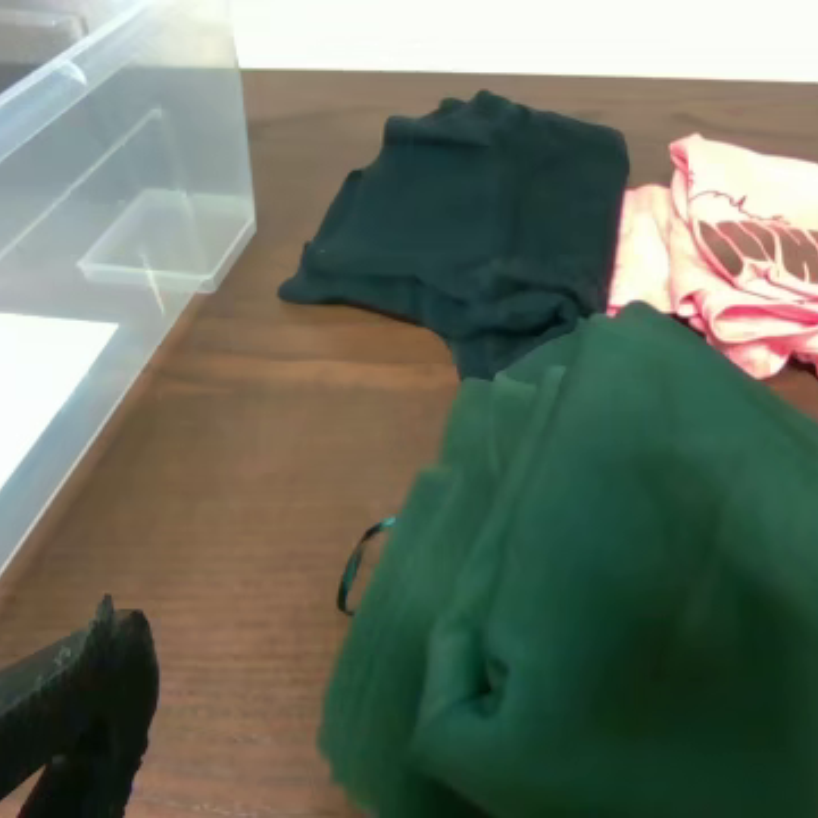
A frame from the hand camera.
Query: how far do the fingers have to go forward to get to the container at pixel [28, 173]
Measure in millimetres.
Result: 149 mm.
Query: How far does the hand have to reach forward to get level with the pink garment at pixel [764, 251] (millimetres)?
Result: 251 mm.
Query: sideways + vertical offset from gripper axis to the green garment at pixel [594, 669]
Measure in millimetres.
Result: 17 mm right, then 55 mm down.
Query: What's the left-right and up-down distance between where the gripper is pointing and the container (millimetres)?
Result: 144 mm left, then 44 mm up.
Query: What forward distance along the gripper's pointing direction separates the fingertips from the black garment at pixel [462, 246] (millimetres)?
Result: 290 mm.
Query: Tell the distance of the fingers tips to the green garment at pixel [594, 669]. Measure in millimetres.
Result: 81 mm.
